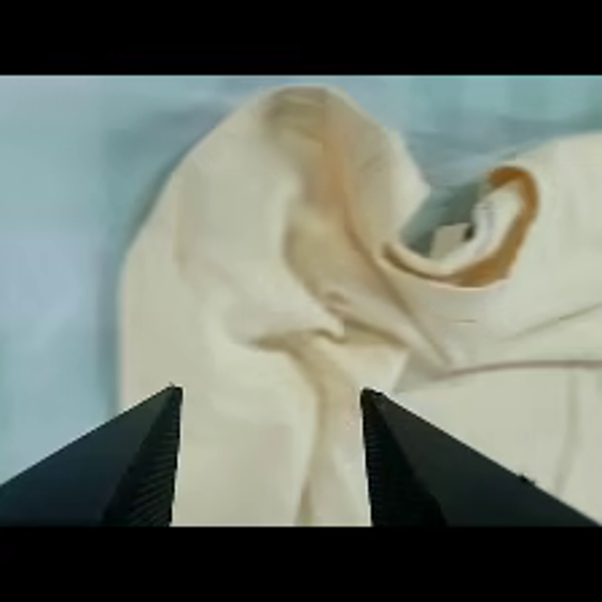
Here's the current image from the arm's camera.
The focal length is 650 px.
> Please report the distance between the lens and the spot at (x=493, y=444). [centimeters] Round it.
Depth: 40 centimeters.
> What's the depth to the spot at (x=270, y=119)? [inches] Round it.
Depth: 11 inches.
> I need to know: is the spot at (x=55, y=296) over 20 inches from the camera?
no
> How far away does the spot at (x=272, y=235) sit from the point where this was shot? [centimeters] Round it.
Approximately 28 centimeters.
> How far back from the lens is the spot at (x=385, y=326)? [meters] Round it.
The camera is 0.32 meters from the spot at (x=385, y=326).
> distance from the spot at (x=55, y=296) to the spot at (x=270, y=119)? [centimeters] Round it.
About 11 centimeters apart.
